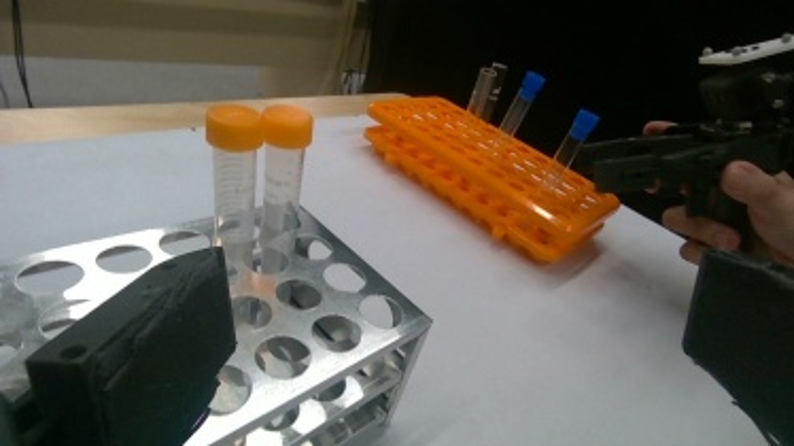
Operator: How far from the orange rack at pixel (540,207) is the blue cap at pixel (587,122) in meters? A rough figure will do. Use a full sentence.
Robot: A straight line from the blue cap at pixel (587,122) to the orange rack at pixel (540,207) would be 0.07 meters long.
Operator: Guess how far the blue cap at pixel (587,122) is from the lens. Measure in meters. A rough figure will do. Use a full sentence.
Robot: The blue cap at pixel (587,122) appears at a camera distance of 0.35 meters.
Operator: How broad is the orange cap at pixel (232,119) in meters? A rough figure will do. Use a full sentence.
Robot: The orange cap at pixel (232,119) is roughly 0.02 meters across.
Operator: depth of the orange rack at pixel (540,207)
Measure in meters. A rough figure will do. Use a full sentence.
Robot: The distance between the lens and the orange rack at pixel (540,207) is 0.38 meters.
